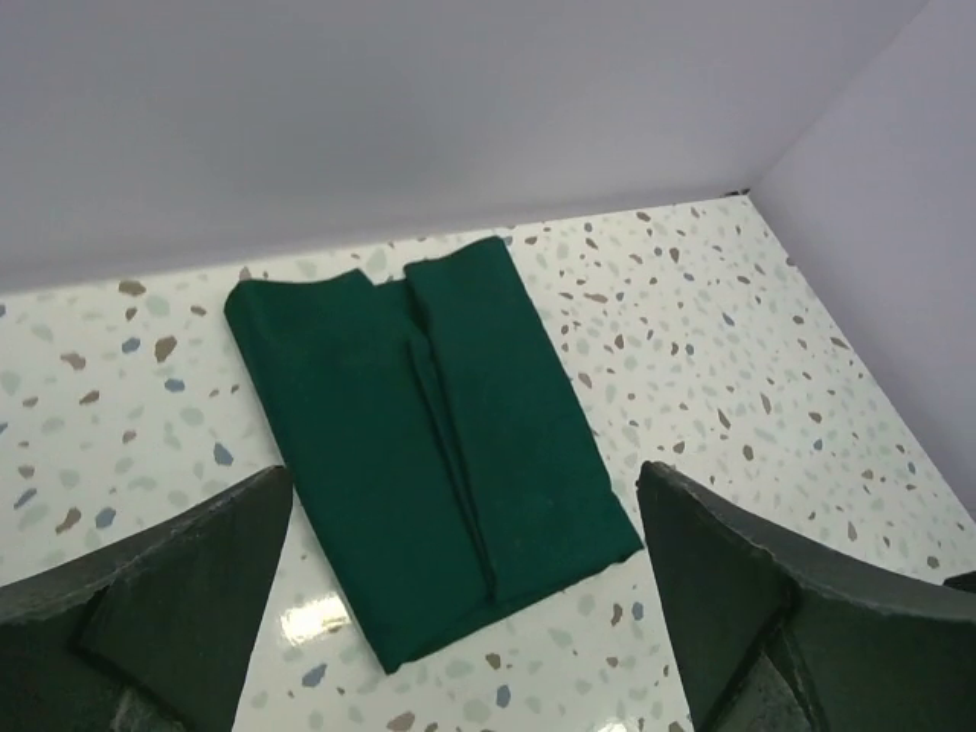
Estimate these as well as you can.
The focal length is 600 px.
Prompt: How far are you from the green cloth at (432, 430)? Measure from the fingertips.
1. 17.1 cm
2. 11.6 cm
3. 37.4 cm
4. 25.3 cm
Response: 3.

